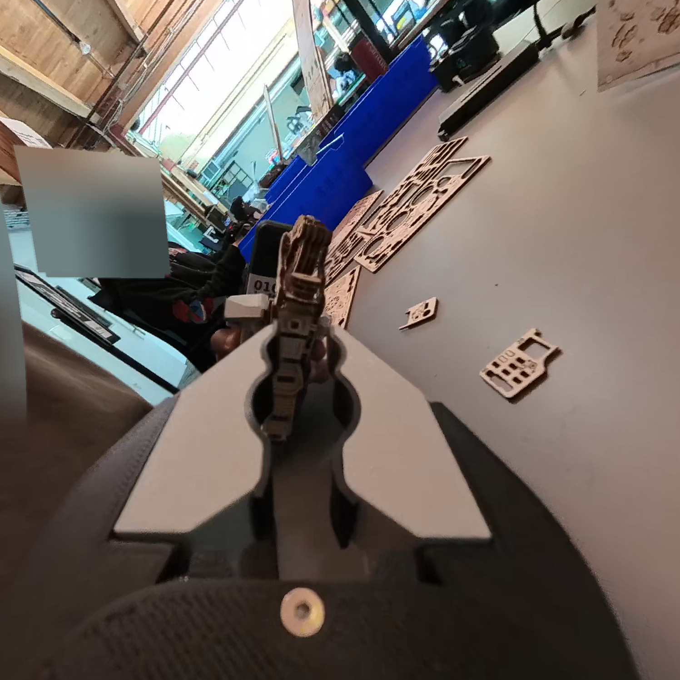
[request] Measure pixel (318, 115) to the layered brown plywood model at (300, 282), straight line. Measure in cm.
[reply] About 144.3cm, straight-line.
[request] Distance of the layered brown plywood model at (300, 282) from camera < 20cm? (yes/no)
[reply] Yes.
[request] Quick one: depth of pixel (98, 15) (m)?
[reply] Somewhere near 4.006m.
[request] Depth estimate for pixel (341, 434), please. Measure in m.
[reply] Approximately 0.270m.
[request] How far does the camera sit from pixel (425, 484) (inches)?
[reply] Somewhere near 2.9in.
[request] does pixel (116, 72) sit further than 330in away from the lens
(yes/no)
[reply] No.
